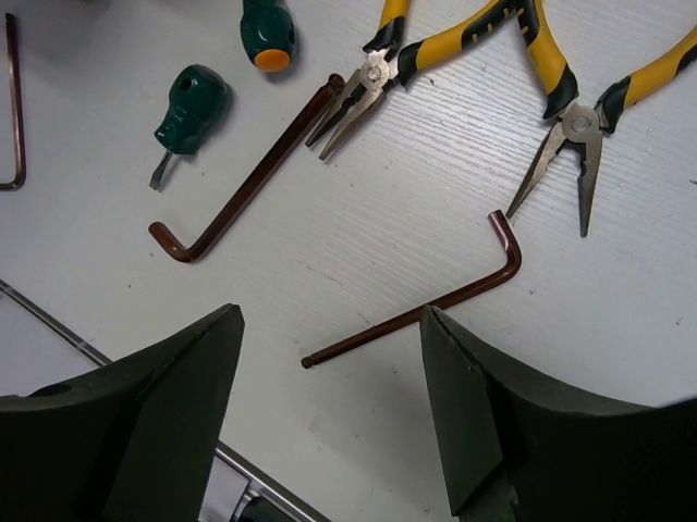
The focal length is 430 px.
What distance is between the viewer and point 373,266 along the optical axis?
277mm

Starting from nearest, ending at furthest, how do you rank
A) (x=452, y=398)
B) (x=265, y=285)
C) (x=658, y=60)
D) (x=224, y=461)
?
(x=452, y=398), (x=658, y=60), (x=265, y=285), (x=224, y=461)

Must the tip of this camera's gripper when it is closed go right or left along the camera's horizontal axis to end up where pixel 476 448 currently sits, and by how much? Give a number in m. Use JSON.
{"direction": "right", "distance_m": 0.032}

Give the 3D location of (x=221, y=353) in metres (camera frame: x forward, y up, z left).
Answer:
(0.124, -0.025, 0.037)

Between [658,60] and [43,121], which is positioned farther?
[43,121]

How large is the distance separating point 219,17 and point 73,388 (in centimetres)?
29.7

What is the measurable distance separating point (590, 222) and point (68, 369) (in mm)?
415

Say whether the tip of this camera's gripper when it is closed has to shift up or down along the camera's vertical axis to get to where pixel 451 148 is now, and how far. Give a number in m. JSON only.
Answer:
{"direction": "up", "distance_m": 0.088}

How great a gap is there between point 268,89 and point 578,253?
22.2 centimetres

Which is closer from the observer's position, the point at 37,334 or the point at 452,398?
the point at 452,398

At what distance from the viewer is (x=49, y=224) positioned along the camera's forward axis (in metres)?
0.362

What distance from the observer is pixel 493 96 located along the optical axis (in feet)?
0.806

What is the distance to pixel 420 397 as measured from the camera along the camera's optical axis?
0.275 m

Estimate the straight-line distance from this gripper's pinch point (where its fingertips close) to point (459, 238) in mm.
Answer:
136

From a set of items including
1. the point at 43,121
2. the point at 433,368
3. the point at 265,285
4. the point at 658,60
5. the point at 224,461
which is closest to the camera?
the point at 433,368

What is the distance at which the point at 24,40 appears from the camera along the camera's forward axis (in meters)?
0.352

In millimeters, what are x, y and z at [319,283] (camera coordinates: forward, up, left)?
(290, -11, 20)

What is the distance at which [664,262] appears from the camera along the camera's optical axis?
22.7 cm

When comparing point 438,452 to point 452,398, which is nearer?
point 452,398

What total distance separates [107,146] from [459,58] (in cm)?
27.2

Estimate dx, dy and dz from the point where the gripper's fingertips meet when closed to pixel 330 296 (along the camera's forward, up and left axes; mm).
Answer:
(138, -3, 6)

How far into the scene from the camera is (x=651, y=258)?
0.749 ft

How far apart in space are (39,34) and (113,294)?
0.222 meters

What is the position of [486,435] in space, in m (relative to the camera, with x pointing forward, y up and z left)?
(0.080, -0.032, -0.026)

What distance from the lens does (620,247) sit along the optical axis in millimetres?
232

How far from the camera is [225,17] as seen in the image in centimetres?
29.4

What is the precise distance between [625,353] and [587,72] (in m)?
0.157
